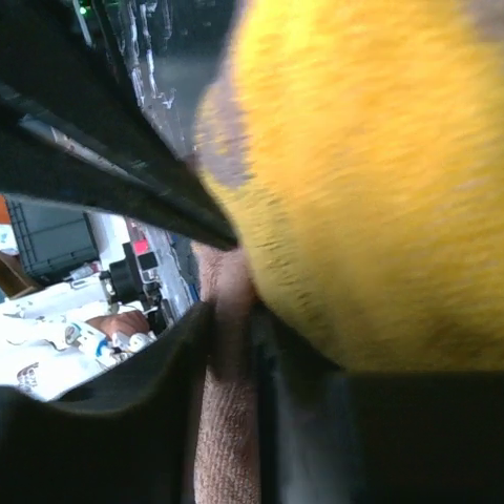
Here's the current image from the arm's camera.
Question: Sideways adjustment for the cloth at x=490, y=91?
A. 3.3 centimetres left
B. 3.3 centimetres right
Answer: B.

